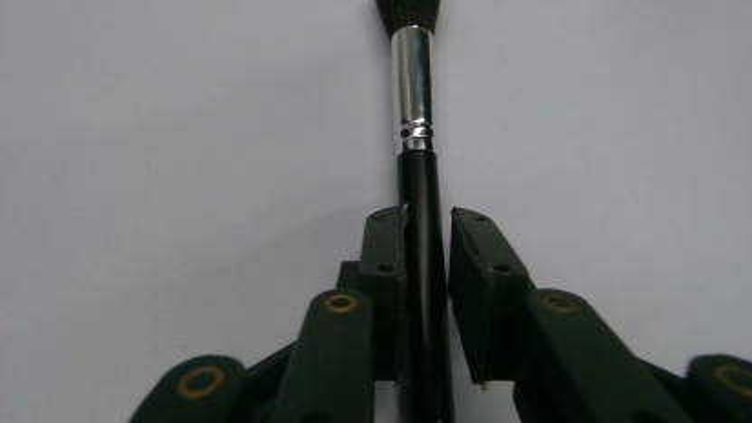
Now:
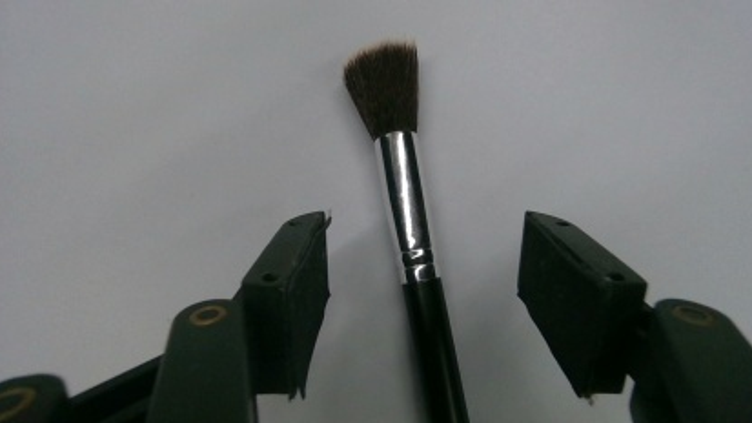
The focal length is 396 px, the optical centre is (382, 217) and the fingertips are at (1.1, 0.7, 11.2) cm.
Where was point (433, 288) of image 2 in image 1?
[427, 157]
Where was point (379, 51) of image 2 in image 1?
out of view
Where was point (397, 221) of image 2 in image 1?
[402, 96]
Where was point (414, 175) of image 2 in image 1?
[424, 64]
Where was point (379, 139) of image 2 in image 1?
[397, 33]
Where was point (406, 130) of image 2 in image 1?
[424, 28]
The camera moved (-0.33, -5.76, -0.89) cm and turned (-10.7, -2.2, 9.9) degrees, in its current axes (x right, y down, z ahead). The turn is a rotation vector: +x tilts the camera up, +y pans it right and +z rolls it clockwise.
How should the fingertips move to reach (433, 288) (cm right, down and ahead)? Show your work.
Match in image 1: (427, 157)
Lens distortion: small
With the camera's turn undone = (427, 157) rotated by (10.7, 2.2, -9.9) degrees = (427, 69)
Disparity in y = 69 - 288 = -219 px
Pixels from centre = 69 - 217 = -148 px
Depth = (focal length · move down - pixels from centre · move ahead) / disparity = (396 · (-5.76) - (-148) · (-0.89)) / (-219) = (-2280.96 - 131.72) / (-219) = -2412.68 / (-219) = 11.0 cm
Right of the camera = (x - centre x) · depth / focal length = (433 - 382) · 11.0 / 396 = 1.4 cm
Down from the camera = (y - centre y) · depth / focal length = (288 - 217) · 11.0 / 396 = 2.0 cm
From the fingertips = (right, down, depth) - fingertips = (1.4, 2.0, 11.0) - (1.1, 0.7, 11.2) = (0.3, 1.3, -0.2) cm
Between the fingers? maybe
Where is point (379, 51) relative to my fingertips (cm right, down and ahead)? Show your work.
Match in image 1: out of view, so can't triangulate
Estimated depth ≈ 11.2 cm
Right of the camera = (x - centre x) · depth / focal length = (379 - 382) · 11.2 / 396 = -0.1 cm
Down from the camera = (y - centre y) · depth / focal length = (51 - 217) · 11.2 / 396 = -4.7 cm
From the fingertips = (right, down, depth) - fingertips = (-0.1, -4.7, 11.2) - (1.1, 0.7, 11.2) = (-1.2, -5.4, 0.0) cm
Between the fingers? no
